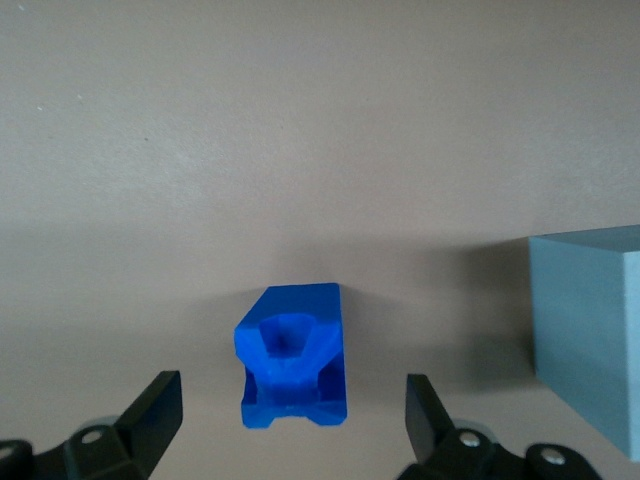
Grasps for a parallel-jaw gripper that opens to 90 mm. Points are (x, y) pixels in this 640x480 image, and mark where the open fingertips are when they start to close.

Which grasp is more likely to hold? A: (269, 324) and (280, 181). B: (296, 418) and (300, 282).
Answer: B

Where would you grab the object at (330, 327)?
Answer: [[224, 352], [366, 349]]

